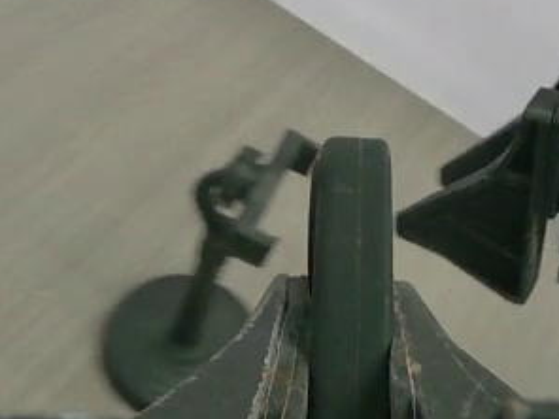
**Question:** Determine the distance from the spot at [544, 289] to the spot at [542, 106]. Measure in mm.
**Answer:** Around 419 millimetres.

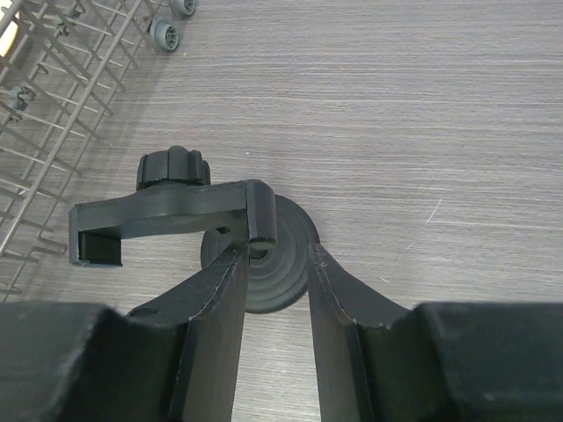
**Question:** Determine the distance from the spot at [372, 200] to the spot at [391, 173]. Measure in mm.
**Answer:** Around 33 millimetres.

